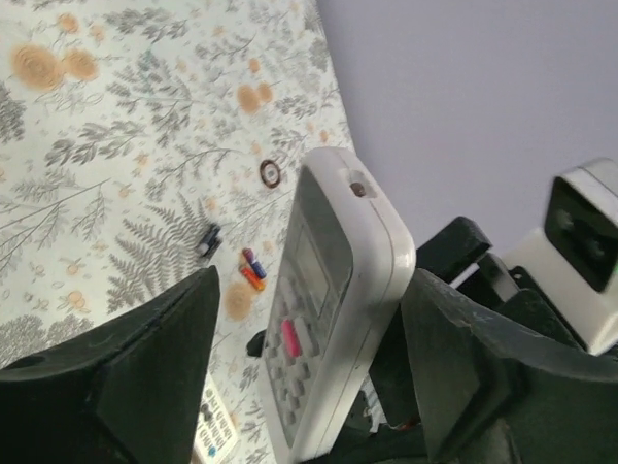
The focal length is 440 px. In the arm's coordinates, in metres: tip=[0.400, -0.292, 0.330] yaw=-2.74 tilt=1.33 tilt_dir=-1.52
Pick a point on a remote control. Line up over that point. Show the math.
Remote control: pixel (333, 299)
Where the gripper would land: (302, 277)
Offset right in the picture ≈ -0.011 m (measured parallel to the ground, though from here the point appears right of the landing spot)
Offset up in the picture ≈ -0.010 m
Picture right, in the arm's axes = (cos(yaw), sin(yaw)) = (cos(-2.74), sin(-2.74)) = (-0.920, -0.391)
Picture up, in the arm's axes = (-sin(yaw), cos(yaw)) = (0.391, -0.920)
Move = offset right × picture right + offset up × picture up = -0.011 × (-0.920, -0.391) + (-0.010) × (0.391, -0.920) = (0.006, 0.014) m
New position = tip + move = (0.400, -0.292) + (0.006, 0.014) = (0.406, -0.278) m
Length of the move = √(0.006² + 0.014²) = 0.015 m
Lined up before moving (within 0.02 m)? 0.015 < 0.02, so yes
